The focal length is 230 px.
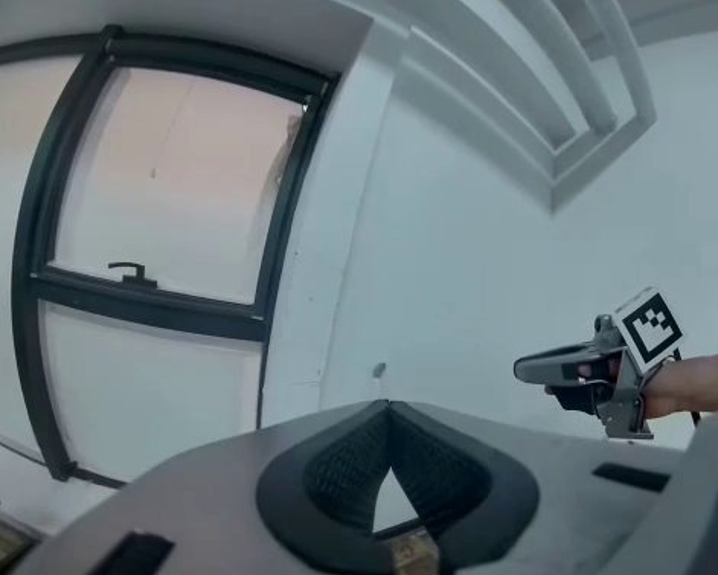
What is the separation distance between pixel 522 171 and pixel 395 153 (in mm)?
615

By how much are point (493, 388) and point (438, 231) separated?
683 mm

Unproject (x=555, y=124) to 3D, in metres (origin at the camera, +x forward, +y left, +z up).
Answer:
(0.729, -0.913, 0.800)

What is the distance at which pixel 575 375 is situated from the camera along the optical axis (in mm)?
172

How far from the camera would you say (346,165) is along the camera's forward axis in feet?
1.500

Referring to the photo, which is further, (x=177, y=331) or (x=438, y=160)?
(x=177, y=331)

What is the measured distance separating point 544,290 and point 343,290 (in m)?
0.936

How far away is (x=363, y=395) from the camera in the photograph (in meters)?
0.582

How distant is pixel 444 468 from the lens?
63 millimetres

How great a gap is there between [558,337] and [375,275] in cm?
86.2

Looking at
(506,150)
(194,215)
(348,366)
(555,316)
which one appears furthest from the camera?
(555,316)

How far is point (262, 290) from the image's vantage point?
0.706 metres

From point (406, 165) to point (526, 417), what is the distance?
3.706 feet

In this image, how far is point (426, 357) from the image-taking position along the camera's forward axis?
0.648 metres

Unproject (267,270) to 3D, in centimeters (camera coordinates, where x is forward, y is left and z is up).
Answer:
(70.3, 28.5, 5.2)

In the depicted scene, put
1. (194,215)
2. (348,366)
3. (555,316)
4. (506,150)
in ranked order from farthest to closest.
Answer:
1. (555,316)
2. (506,150)
3. (194,215)
4. (348,366)

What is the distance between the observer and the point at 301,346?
467 mm

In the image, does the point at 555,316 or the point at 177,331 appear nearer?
the point at 177,331

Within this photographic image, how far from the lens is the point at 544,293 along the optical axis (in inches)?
33.47

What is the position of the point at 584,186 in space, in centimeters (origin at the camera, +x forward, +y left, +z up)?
(70.6, -100.5, 47.0)

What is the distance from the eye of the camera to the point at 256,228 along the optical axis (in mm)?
724

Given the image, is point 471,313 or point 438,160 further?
point 471,313

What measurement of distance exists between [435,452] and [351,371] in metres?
0.521
